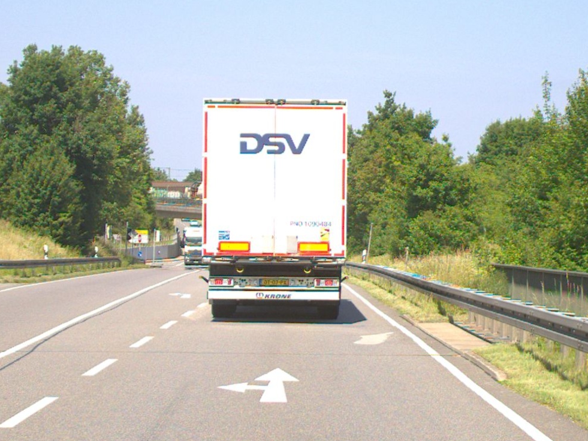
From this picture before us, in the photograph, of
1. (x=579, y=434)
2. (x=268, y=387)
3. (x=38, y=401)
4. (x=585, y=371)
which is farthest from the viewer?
(x=585, y=371)

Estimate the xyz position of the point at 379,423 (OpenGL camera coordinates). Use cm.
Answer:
(69, -163, -1661)

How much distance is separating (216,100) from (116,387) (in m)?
15.9

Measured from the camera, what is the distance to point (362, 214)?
117 ft

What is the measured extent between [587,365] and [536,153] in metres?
47.1

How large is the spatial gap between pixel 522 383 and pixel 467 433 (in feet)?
18.6

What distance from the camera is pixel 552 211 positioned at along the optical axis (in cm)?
5724

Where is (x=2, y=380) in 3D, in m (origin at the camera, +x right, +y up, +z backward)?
(-2.92, -1.59, -20.57)

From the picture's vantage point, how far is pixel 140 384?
2026 cm

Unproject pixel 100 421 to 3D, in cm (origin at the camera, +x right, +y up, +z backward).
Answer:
(-155, -160, -1643)

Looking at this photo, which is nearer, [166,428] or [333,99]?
[166,428]

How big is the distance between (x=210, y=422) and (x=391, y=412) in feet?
6.49

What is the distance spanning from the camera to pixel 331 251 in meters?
35.6

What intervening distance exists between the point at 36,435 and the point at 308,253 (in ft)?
67.9

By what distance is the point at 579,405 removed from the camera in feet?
59.7

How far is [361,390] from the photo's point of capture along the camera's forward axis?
20034 mm

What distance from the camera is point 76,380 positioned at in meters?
20.9

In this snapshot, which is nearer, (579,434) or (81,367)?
(579,434)

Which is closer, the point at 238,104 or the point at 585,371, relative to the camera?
the point at 585,371

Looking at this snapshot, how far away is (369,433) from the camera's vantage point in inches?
615

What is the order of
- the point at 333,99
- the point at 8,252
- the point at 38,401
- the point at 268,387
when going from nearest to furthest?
the point at 38,401 < the point at 268,387 < the point at 333,99 < the point at 8,252

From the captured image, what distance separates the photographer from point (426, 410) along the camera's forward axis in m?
18.0

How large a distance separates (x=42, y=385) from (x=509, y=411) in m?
4.82
